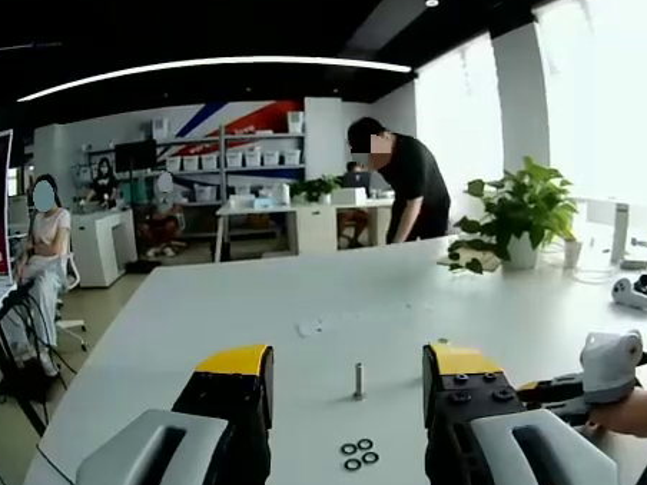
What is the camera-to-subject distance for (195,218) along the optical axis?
4.428 metres

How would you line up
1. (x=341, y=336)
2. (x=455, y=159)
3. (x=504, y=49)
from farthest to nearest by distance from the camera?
1. (x=455, y=159)
2. (x=504, y=49)
3. (x=341, y=336)

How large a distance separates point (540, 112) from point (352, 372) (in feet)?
8.805

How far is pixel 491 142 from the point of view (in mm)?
2646

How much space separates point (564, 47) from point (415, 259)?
2.401 meters

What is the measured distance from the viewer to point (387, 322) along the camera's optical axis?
599 mm

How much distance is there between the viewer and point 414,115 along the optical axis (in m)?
3.992

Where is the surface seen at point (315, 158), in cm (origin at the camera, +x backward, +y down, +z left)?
(-470.7, -134.7, 13.3)

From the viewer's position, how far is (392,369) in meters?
0.436

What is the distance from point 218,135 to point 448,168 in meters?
3.463

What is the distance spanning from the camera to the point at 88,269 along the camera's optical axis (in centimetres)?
250.8

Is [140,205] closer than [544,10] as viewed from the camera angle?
No

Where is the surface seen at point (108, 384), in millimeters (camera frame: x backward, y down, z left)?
(-353, 236, 346)

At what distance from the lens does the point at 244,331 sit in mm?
581

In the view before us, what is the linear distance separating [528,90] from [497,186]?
6.746 ft

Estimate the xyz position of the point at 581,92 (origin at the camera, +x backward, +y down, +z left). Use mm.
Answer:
(-1493, -1132, -2038)

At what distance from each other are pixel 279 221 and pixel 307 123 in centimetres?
173.4

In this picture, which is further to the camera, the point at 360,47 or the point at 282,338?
the point at 360,47

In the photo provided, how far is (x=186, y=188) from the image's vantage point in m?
4.350

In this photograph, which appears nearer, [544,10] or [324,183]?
[544,10]

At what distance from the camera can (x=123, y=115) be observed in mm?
3958

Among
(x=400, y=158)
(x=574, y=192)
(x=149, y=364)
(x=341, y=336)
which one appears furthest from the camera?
(x=574, y=192)

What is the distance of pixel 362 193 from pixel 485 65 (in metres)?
2.019
